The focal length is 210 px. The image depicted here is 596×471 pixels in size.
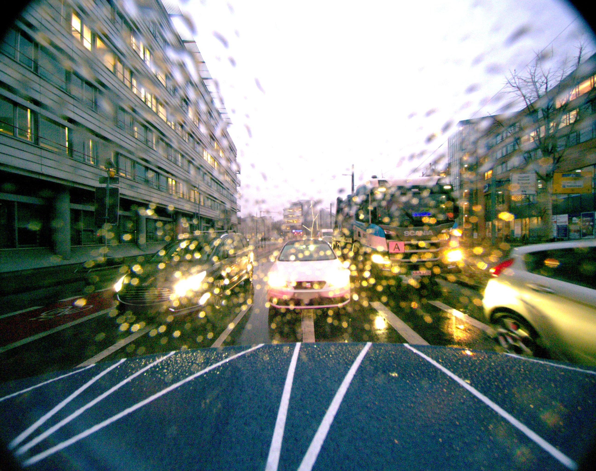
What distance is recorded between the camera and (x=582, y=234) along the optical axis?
28369mm

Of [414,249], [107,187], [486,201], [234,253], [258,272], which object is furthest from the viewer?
[486,201]

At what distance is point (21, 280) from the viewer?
8626mm

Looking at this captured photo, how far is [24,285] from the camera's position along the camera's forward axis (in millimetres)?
7772

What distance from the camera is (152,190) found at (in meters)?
17.4

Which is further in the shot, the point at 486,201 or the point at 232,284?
the point at 486,201

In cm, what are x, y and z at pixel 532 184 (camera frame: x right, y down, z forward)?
(2256, -515, 2023)

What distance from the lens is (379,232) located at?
5.47 meters

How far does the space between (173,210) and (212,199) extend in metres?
10.8

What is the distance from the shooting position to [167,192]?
19854 millimetres

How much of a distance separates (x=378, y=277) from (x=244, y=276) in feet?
12.8

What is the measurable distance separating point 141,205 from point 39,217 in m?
6.25

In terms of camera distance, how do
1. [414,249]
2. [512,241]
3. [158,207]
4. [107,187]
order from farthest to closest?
[512,241], [158,207], [107,187], [414,249]

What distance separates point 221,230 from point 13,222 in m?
30.7

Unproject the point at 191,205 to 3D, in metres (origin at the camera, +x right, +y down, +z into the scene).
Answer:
(-12.49, -3.80, 24.26)

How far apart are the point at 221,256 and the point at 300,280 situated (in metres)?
2.21

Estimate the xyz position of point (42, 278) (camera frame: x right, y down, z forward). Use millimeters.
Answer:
(-11031, 1725, 8992)

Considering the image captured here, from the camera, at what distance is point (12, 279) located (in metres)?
8.84

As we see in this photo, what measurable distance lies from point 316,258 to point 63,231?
13741 millimetres

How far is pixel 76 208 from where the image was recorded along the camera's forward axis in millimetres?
12181

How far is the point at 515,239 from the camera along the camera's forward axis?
3828cm

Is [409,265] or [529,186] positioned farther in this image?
[529,186]
